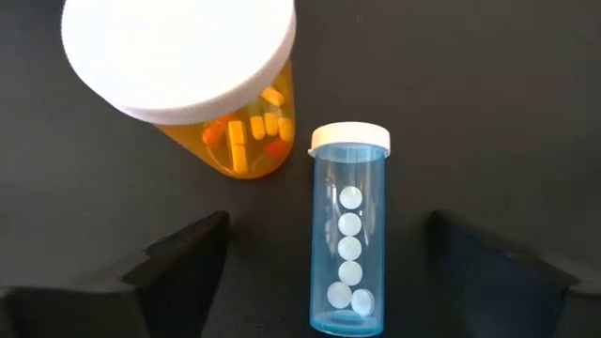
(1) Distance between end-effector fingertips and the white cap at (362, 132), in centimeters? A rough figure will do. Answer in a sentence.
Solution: The gap between the jaw tips and the white cap at (362, 132) is about 4 cm.
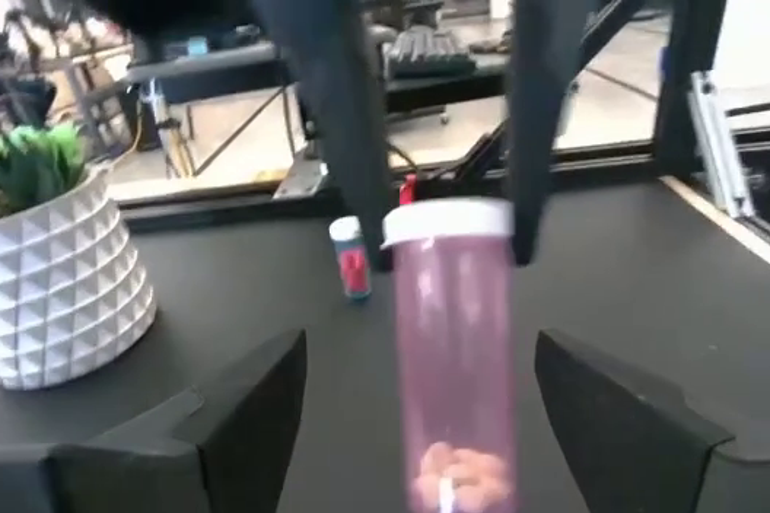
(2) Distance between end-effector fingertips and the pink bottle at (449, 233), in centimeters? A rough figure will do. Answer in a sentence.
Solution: The gap between the jaw tips and the pink bottle at (449, 233) is about 3 cm.
